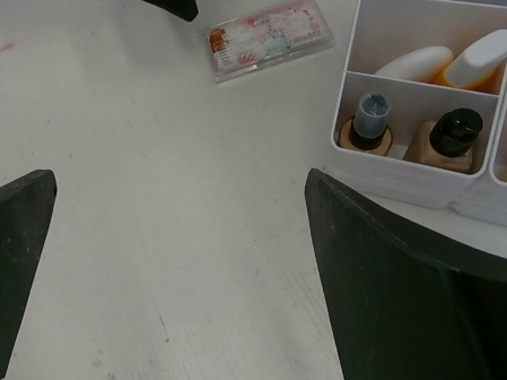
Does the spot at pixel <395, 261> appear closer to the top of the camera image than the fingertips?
No.
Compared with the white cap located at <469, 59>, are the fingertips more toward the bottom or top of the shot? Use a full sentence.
The fingertips are nearer the bottom of the shot than the white cap located at <469, 59>.
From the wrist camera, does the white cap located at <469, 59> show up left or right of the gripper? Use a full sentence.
The white cap located at <469, 59> lies to the gripper's right.
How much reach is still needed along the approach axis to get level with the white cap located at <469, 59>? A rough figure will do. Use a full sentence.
The along-axis distance from the fingertips to the white cap located at <469, 59> works out to 0.11 metres.
